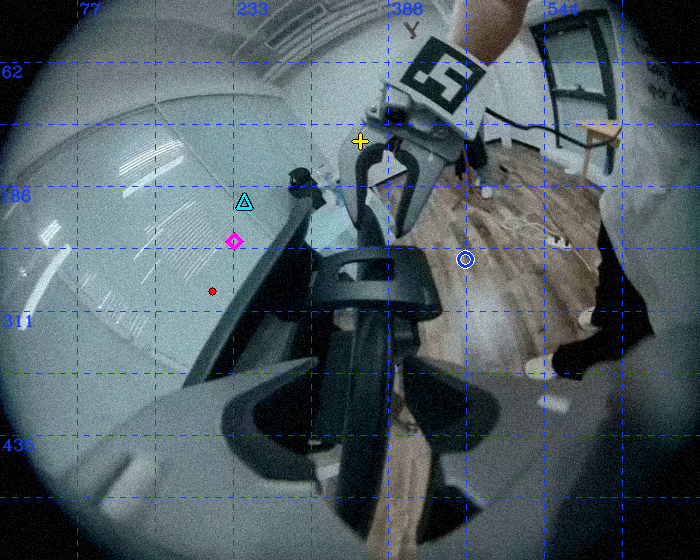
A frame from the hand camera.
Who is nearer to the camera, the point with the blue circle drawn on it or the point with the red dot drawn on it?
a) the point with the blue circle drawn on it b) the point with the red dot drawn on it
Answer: b) the point with the red dot drawn on it
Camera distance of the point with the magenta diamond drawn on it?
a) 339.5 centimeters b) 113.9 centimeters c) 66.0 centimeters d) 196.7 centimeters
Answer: b) 113.9 centimeters
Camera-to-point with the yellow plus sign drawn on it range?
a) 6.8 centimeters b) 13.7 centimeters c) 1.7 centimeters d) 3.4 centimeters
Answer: b) 13.7 centimeters
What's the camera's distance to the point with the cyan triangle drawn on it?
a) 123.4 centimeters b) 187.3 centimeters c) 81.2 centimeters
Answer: a) 123.4 centimeters
